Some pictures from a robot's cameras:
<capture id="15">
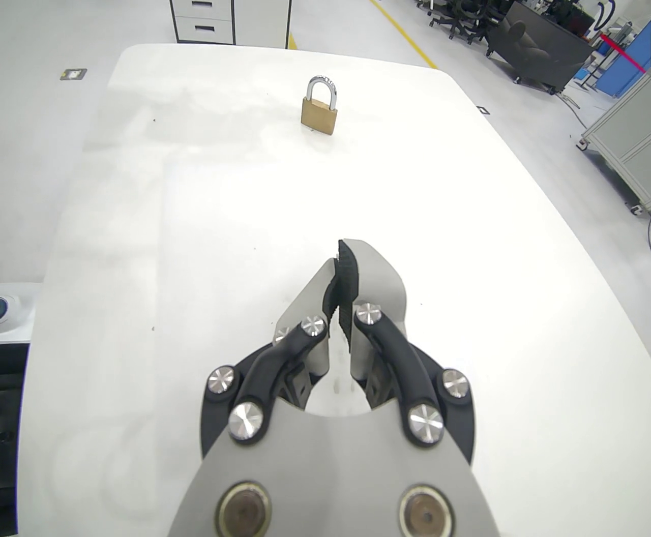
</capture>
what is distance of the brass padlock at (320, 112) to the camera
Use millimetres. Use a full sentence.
Along the camera's viewing axis, the brass padlock at (320, 112) is 309 millimetres out.
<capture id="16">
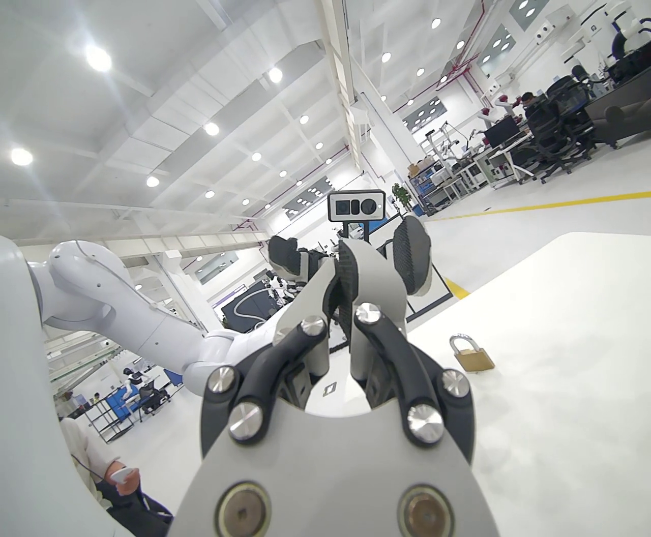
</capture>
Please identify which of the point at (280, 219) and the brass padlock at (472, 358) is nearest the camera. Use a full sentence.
Of the point at (280, 219) and the brass padlock at (472, 358), the lower depth value goes to the brass padlock at (472, 358).
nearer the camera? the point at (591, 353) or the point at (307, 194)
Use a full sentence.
The nearer to the camera, of the point at (591, 353) and the point at (307, 194), is the point at (591, 353).
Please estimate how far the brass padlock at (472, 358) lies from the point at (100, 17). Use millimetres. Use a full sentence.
The 3D distance between the brass padlock at (472, 358) and the point at (100, 17) comes to 3770 millimetres.
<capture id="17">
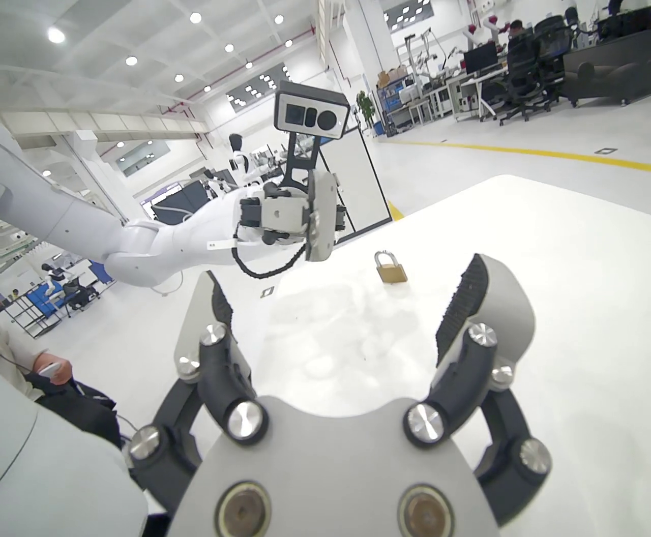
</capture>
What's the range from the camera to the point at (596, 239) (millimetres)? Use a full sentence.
Looking through the camera, the point at (596, 239) is about 298 millimetres away.
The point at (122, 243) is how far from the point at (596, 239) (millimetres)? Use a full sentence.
The distance separating the point at (596, 239) and the point at (122, 243) is roughly 735 millimetres.
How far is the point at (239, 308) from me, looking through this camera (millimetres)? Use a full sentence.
Along the camera's viewing axis, the point at (239, 308) is 2270 millimetres out.
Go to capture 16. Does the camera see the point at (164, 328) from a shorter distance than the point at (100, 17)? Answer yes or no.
Yes.
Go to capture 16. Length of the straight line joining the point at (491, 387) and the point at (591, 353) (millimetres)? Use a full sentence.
A straight line from the point at (491, 387) to the point at (591, 353) would be 116 millimetres long.
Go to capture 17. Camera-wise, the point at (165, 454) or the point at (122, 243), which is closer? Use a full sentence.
Looking at the point at (165, 454) and the point at (122, 243), the camera sits closer to the point at (165, 454).
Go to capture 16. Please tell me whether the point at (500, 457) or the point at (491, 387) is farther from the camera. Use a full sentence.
Seen from the camera, of the point at (500, 457) and the point at (491, 387) the further one is the point at (491, 387).
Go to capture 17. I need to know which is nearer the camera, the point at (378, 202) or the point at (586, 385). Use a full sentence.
Measured from the camera, the closer of the point at (378, 202) and the point at (586, 385) is the point at (586, 385).
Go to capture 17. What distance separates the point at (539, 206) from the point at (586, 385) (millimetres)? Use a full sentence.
The actual distance between the point at (539, 206) and the point at (586, 385) is close to 333 millimetres.
